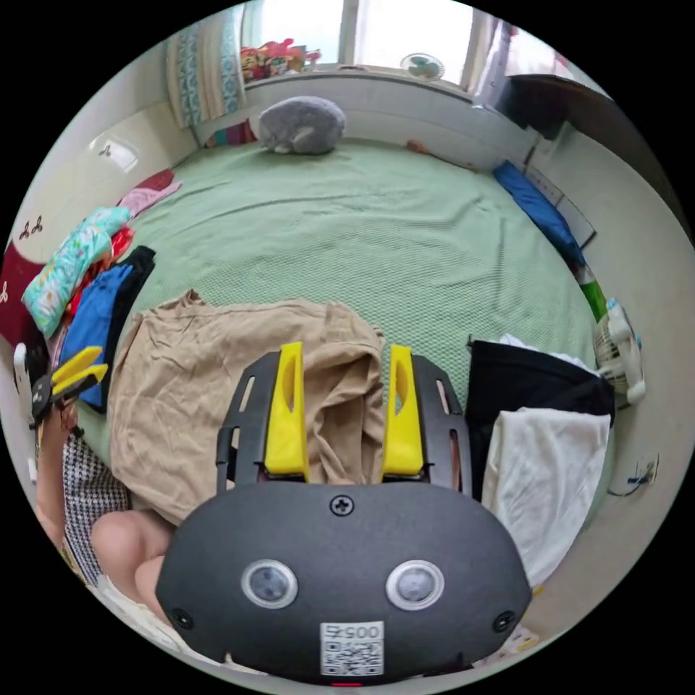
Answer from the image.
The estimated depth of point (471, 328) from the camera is 291 mm.
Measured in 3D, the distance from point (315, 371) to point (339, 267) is 193 mm.
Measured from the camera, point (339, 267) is 334 mm away.
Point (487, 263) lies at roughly 364 mm from the camera.
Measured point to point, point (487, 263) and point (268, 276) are 458 mm apart.
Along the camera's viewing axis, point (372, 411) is 232 mm out.
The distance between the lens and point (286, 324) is 284 mm.
